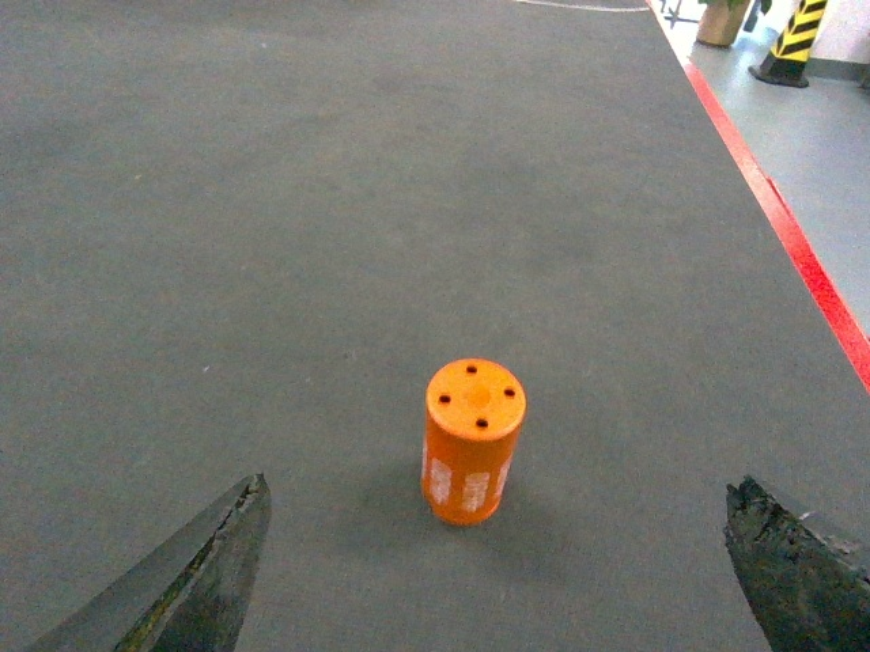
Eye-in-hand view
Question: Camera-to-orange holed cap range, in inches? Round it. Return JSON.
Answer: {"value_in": 9}

